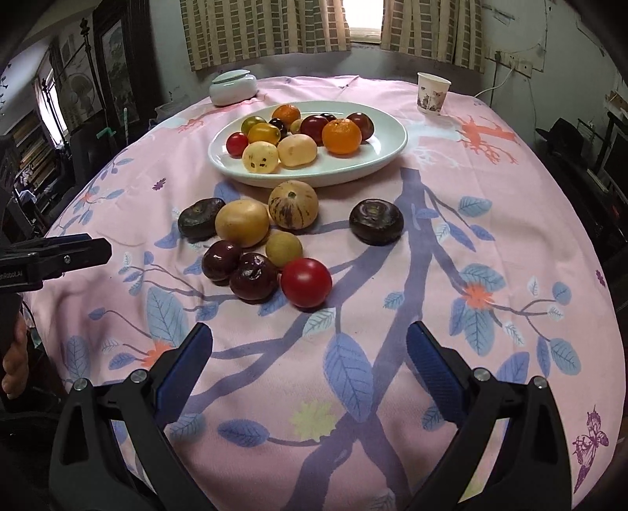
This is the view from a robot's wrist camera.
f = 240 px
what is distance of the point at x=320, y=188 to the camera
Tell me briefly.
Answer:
The point at x=320, y=188 sits about 9.3 inches away.
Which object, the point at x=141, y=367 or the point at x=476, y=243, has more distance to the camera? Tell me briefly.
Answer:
The farther one is the point at x=476, y=243.
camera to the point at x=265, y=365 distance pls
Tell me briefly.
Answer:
It's about 5.2 inches away.
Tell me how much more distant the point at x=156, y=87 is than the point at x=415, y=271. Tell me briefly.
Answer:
It's 37.3 inches deeper.
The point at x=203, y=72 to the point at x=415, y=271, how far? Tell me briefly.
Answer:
It comes to 64.8 inches.
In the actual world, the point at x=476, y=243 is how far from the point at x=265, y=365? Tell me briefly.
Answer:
It comes to 7.7 inches.
